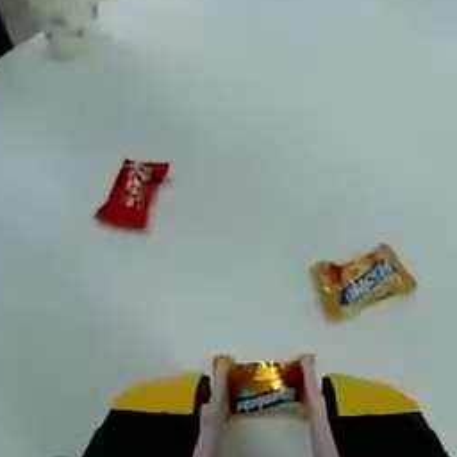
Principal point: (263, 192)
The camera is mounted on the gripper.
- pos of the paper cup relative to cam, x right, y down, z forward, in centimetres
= -18.3, -17.3, 26.9
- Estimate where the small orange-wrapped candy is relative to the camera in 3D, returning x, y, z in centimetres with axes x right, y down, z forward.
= -0.1, 6.8, 12.3
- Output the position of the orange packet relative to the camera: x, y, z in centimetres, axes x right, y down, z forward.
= 4.3, 3.6, 15.9
